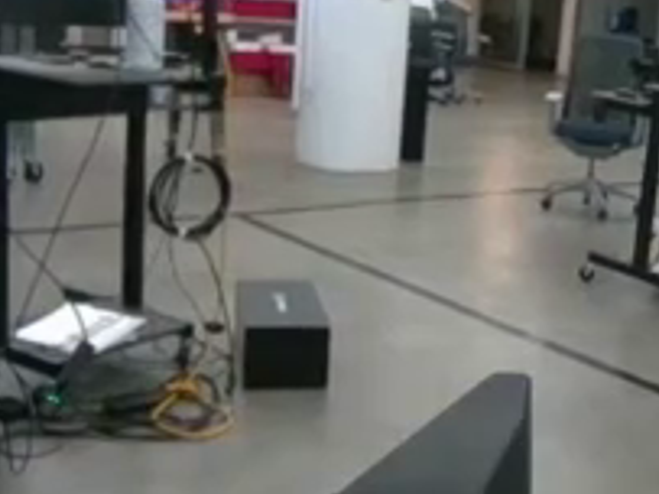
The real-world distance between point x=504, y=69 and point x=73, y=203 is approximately 8.1 feet.
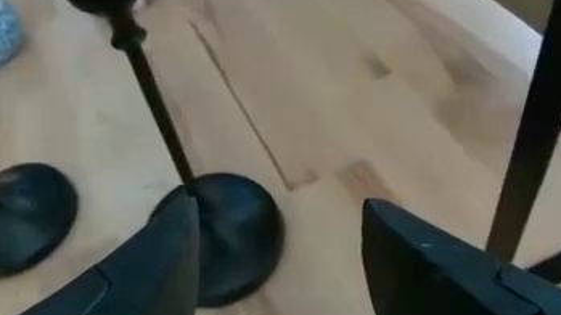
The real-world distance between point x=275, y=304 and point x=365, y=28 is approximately 0.6 feet.
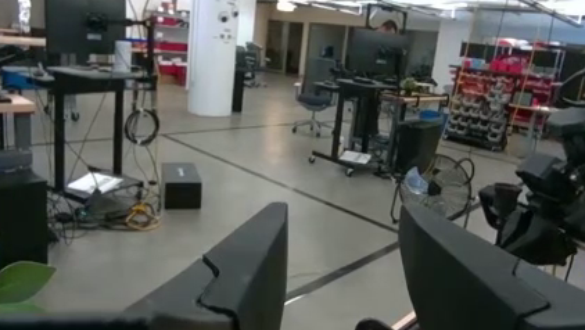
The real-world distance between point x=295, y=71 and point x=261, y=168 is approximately 6.7 feet.
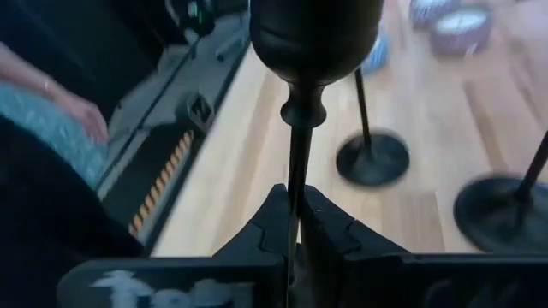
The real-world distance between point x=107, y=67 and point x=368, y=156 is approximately 9.5 feet.
